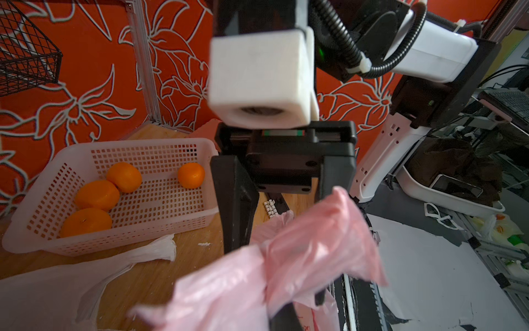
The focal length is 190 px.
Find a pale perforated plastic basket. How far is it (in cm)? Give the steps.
Location: (164, 208)
Opposite edges: (105, 141), (113, 247)
Size in pixels = √((113 - 105)² + (247 - 141)²) = 106 px
Actual size ≈ 25.1 cm
Distance = focal length × actual size / size in pixels = 190 × 25.1 / 106 = 45.0 cm
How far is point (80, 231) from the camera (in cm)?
35.6
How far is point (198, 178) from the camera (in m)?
0.54
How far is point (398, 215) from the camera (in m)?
0.63
